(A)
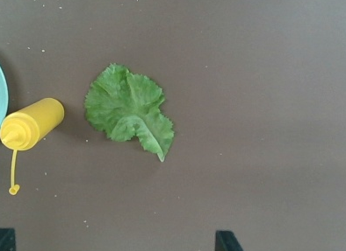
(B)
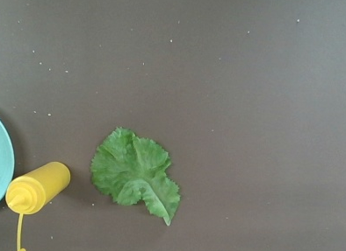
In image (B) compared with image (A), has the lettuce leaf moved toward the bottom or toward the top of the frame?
toward the bottom
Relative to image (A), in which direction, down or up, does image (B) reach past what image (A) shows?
up
